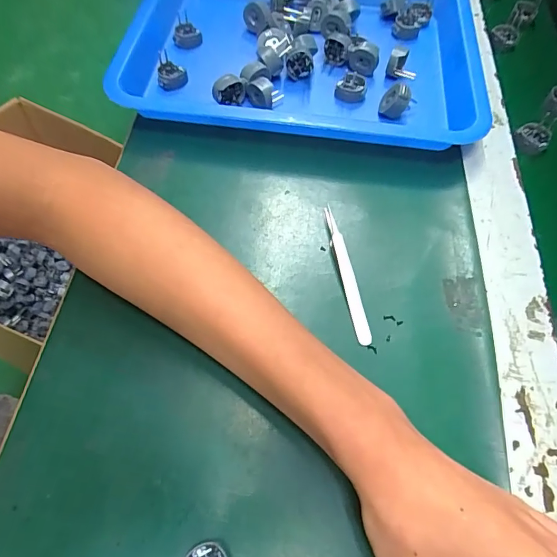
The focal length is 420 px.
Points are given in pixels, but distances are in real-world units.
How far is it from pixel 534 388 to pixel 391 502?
14.3 cm

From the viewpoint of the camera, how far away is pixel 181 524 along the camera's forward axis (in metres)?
0.223

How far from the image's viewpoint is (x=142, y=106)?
1.137 feet

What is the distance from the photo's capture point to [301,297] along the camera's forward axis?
0.299 metres

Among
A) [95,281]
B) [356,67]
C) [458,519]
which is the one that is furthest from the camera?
[356,67]

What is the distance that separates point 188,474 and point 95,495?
0.052 metres

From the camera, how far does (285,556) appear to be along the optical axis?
218 mm

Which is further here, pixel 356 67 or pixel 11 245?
pixel 11 245

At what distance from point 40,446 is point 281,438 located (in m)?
0.141

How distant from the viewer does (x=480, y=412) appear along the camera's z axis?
0.846ft

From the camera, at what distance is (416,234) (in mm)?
325

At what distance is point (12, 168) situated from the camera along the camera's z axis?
0.232m

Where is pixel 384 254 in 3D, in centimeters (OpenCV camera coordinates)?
(7.9, -1.8, 31.5)

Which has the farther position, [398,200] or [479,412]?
[398,200]

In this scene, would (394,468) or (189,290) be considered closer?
(394,468)

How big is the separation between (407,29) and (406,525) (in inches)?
18.65

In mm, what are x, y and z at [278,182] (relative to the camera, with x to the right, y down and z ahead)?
(-1, -81, 351)

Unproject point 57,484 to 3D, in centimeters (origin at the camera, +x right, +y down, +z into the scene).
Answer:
(-12.5, 11.6, 22.7)

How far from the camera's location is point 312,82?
1.353 ft

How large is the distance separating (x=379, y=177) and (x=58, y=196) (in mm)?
248

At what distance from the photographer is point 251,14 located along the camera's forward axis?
0.439 metres

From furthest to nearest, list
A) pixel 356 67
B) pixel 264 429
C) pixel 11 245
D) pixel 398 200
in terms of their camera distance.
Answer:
pixel 11 245 > pixel 356 67 > pixel 398 200 > pixel 264 429

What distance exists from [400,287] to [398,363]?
0.056m
